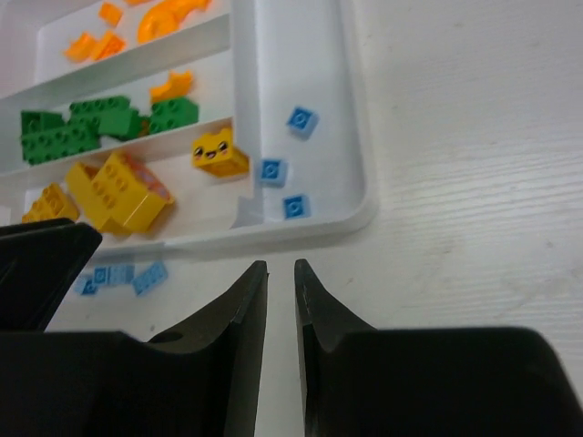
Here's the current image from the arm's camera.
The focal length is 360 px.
Between the curved orange lego at (79, 50) and the yellow face brick at (217, 157), the closer to the fingers is the yellow face brick.
Relative to the fingertips, the closer of the small blue lego at (302, 123) and the small blue brick at (296, 205) is the small blue brick.
